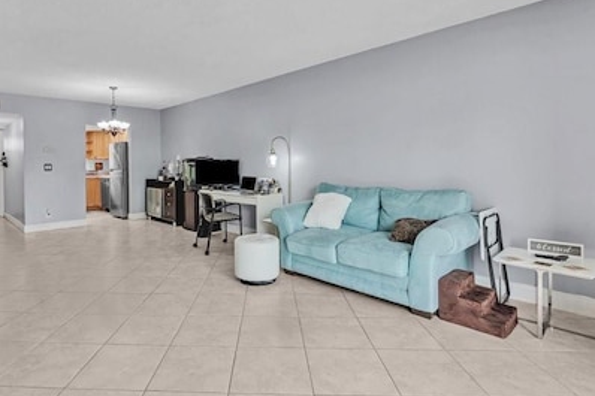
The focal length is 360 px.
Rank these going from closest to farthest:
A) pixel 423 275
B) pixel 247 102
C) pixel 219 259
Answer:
pixel 423 275, pixel 219 259, pixel 247 102

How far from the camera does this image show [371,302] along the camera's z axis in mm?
3316

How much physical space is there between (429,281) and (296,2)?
2414 millimetres

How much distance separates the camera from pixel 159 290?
334cm

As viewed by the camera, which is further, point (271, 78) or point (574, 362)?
point (271, 78)

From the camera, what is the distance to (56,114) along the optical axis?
5.97m

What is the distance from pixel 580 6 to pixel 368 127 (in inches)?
78.8

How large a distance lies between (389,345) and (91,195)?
8.40 metres

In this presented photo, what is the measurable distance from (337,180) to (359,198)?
22.6 inches

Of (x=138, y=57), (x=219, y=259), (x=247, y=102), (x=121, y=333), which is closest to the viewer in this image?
(x=121, y=333)

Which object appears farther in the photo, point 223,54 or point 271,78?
point 271,78

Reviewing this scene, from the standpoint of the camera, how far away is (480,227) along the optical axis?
3.24 metres

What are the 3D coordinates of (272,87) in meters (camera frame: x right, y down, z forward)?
(-0.41, -1.69, 5.23)

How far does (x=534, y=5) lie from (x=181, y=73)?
3838 millimetres

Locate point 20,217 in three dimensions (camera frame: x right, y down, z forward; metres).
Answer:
(-5.18, 0.36, 6.03)

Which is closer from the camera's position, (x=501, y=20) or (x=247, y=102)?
(x=501, y=20)

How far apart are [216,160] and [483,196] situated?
3.91m

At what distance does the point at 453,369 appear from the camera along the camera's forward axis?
2.32 metres

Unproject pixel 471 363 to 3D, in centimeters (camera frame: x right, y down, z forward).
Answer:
(101, 98, 240)

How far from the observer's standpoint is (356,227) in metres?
4.03

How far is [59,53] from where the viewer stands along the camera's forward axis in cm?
352

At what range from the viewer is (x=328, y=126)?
182 inches

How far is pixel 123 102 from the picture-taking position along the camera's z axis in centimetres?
652
